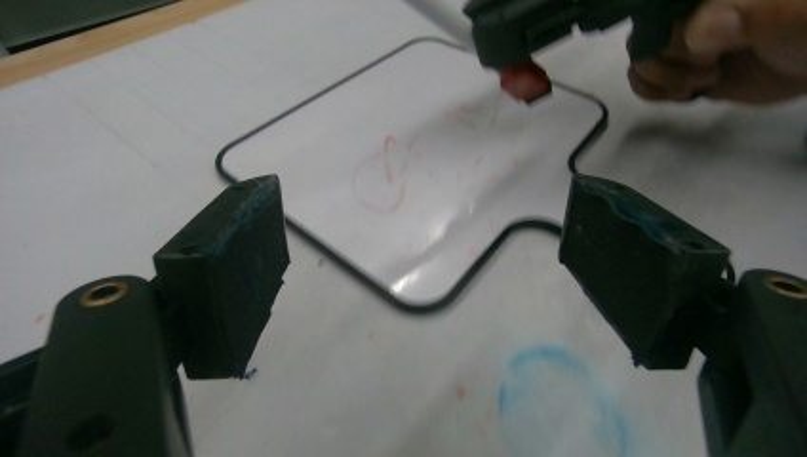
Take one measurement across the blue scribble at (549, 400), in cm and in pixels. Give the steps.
Actual size ≈ 4.1 cm
Endpoints: (499, 400), (610, 400)
Apparent size = 610 - 499 = 111 px
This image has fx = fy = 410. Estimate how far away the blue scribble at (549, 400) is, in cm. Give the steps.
Distance = focal length × actual size / apparent size = 410 × 4.1 / 111 = 15.1 cm
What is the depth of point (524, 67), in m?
0.193
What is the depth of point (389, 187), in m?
0.219
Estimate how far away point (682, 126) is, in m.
0.265
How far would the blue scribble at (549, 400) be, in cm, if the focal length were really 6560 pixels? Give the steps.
Distance = focal length × actual size / apparent size = 6560 × 4.1 / 111 = 242.3 cm
